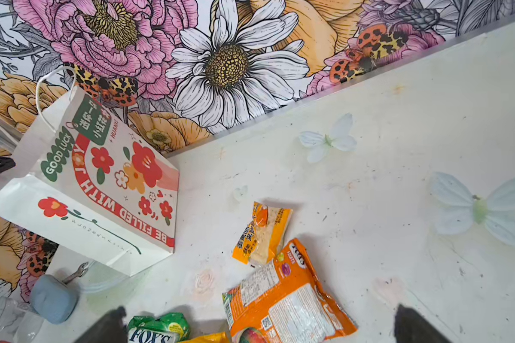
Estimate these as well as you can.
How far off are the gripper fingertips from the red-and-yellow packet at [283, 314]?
Roughly 28.3 centimetres.

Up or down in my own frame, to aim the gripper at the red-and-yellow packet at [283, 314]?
Down.

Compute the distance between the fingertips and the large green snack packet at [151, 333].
Roughly 43.4 centimetres.

